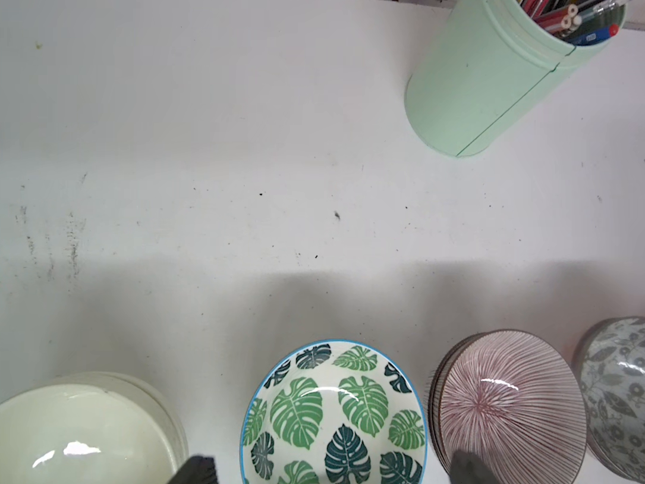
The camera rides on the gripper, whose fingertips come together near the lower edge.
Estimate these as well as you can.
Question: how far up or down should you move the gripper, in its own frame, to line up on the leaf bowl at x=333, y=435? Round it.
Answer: 16 centimetres down

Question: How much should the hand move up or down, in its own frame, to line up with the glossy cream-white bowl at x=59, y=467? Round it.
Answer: 13 centimetres down

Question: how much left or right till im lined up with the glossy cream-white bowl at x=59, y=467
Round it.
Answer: 17 centimetres left

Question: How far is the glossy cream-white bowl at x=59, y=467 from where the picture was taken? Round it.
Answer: 24 centimetres

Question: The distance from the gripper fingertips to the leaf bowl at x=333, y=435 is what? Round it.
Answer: 22 centimetres

